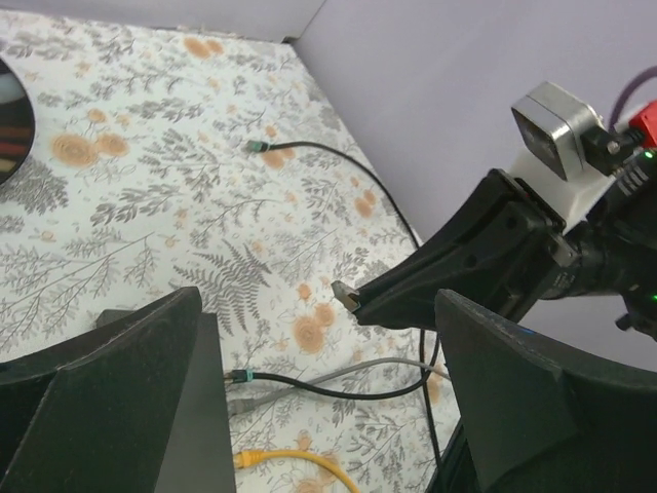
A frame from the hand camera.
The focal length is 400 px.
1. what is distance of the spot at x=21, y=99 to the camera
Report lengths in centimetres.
35.7
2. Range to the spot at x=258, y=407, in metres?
0.393
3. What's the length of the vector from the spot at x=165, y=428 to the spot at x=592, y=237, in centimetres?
27.5
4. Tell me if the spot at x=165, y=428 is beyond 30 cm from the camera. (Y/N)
N.
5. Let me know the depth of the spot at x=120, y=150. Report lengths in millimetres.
429
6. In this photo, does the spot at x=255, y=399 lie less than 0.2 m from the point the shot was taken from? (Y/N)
N.
